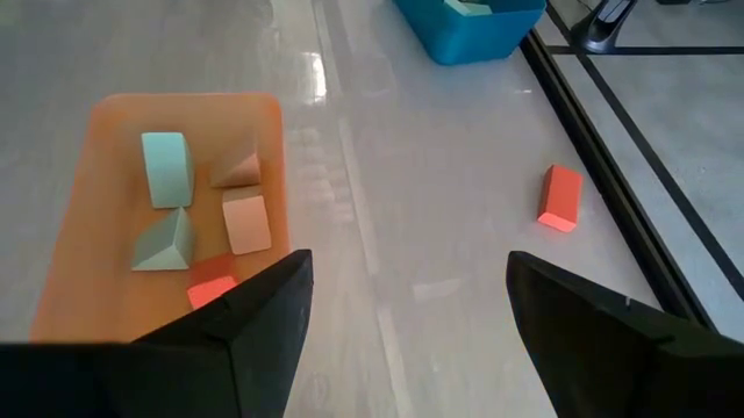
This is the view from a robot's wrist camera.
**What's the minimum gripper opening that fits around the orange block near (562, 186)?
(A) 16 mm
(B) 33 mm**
B

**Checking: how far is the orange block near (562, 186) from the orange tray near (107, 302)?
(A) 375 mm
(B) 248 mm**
A

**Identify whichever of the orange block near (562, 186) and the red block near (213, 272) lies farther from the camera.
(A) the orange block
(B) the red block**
A

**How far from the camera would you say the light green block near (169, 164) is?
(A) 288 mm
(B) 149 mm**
A

